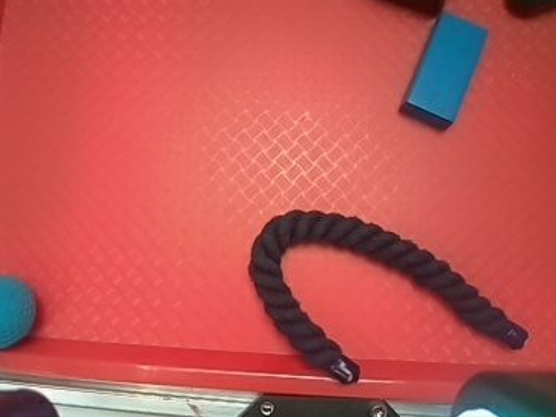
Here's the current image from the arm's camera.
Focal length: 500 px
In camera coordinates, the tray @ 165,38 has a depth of 32.3 centimetres.
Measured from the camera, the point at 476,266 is 30.6 centimetres away.
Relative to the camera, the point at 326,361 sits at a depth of 27.6 centimetres.
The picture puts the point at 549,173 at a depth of 31.8 centimetres.
